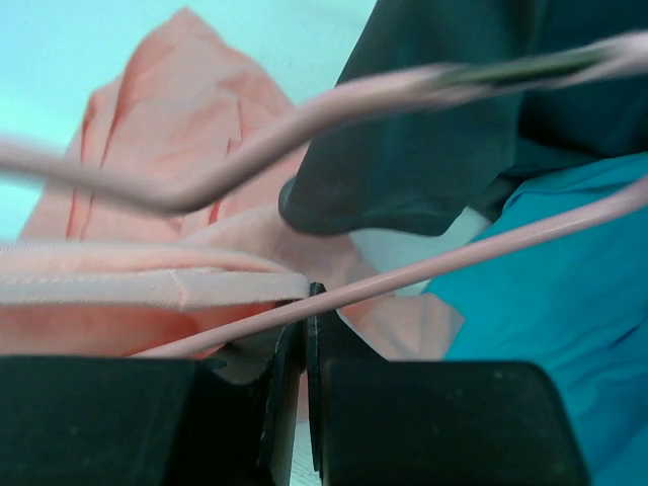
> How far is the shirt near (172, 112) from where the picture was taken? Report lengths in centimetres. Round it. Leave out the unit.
41
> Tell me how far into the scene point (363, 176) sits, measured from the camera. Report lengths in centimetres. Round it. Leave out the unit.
19
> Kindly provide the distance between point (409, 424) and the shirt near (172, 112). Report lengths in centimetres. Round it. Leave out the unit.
44
